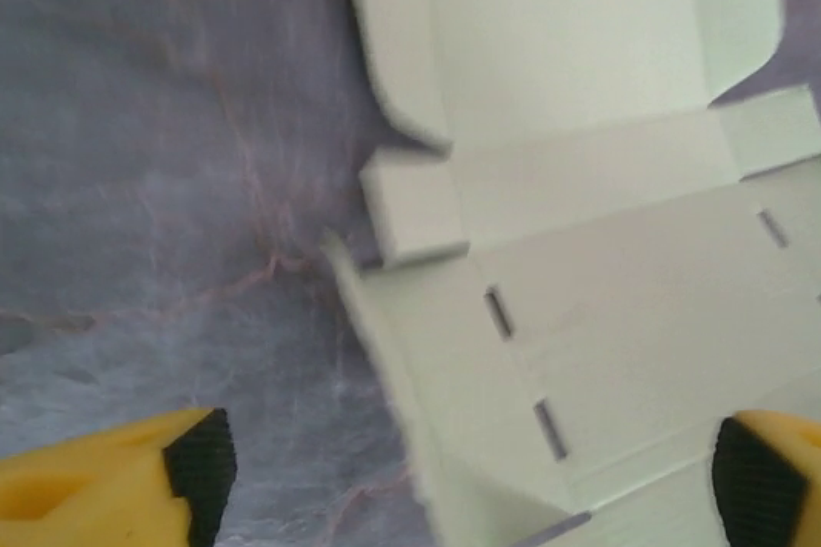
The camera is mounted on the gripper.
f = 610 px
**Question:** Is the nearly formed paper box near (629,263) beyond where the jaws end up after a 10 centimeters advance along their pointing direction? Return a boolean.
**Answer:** True

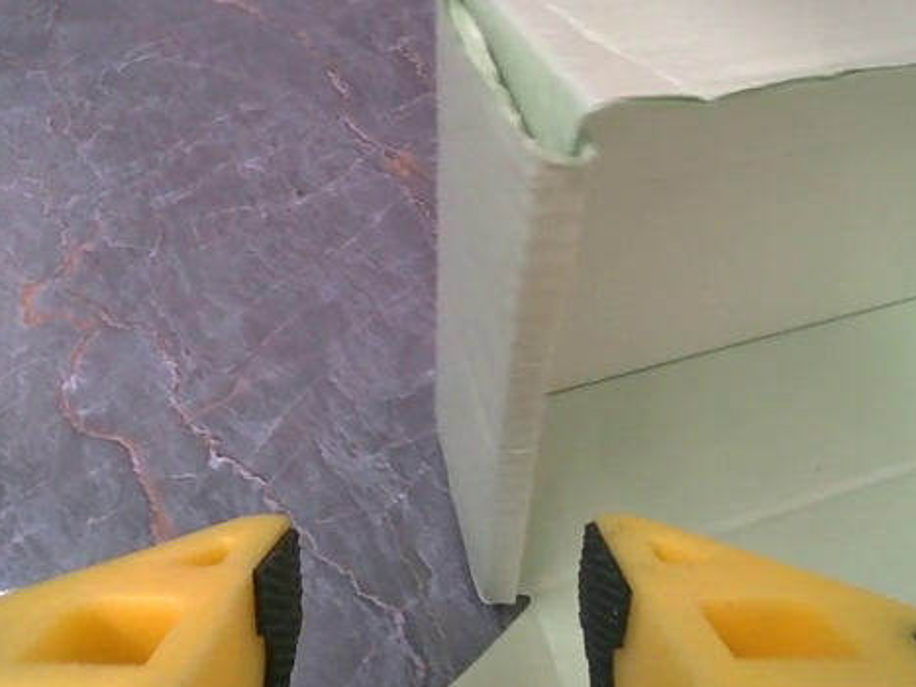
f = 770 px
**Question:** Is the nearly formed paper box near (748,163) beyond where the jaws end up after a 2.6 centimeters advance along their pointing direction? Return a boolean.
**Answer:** True

